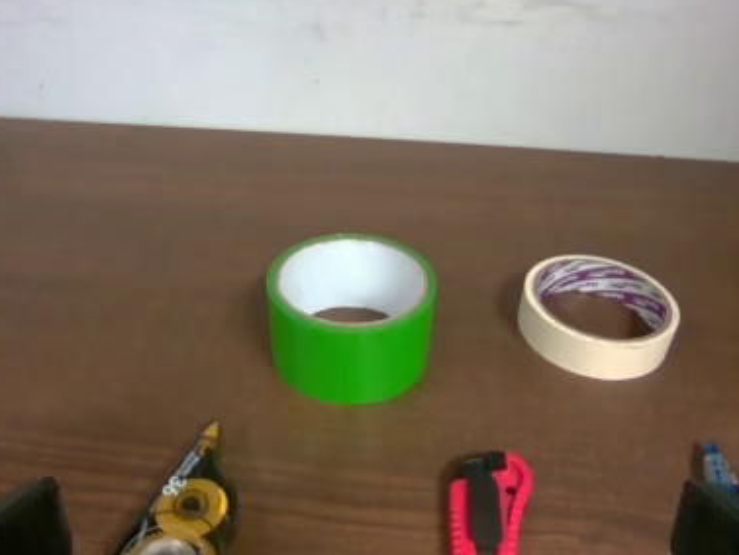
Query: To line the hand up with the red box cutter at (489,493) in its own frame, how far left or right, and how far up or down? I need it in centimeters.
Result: The sideways and vertical offset from the gripper's axis to the red box cutter at (489,493) is 4.8 cm to the right and 12.9 cm down.
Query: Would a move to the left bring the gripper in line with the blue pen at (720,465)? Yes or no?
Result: no
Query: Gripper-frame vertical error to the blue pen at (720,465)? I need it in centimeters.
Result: In the end effector's frame, the vertical correction needed to align with the blue pen at (720,465) is 13.4 cm down.
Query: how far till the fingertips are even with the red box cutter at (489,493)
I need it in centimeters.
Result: About 14.2 cm.
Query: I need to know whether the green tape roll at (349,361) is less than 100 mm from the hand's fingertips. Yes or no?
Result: no
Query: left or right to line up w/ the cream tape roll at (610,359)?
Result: The answer is right.
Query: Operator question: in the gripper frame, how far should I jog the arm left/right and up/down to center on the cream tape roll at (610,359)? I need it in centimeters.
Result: It's 12.7 cm to the right and 11.4 cm down.
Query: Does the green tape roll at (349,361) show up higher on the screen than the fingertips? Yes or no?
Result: Yes.
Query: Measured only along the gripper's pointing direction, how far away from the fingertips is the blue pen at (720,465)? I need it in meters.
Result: Around 0.165 m to go.
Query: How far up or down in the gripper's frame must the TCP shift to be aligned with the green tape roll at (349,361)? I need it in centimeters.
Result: Go 9.6 cm down.
